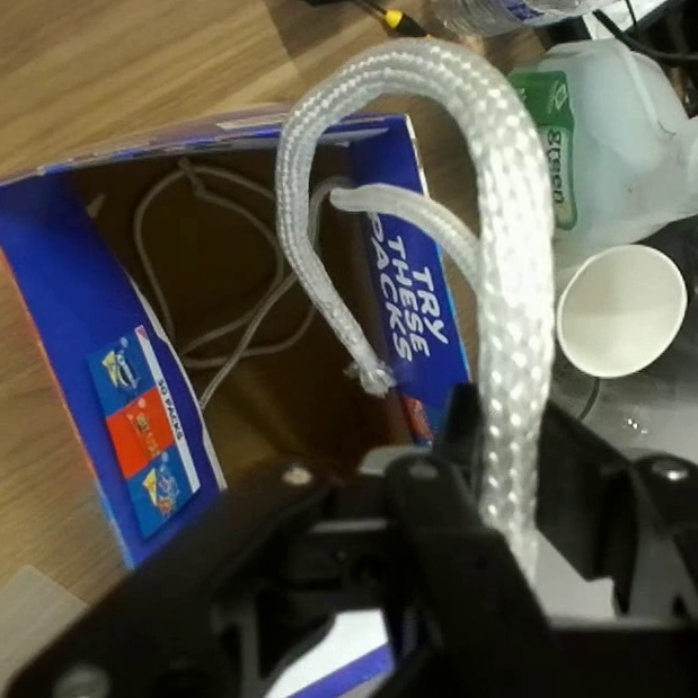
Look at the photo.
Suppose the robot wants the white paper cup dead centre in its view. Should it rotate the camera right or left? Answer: right
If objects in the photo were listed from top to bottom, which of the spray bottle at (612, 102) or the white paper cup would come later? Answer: the white paper cup
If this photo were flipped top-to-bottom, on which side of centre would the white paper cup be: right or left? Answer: right
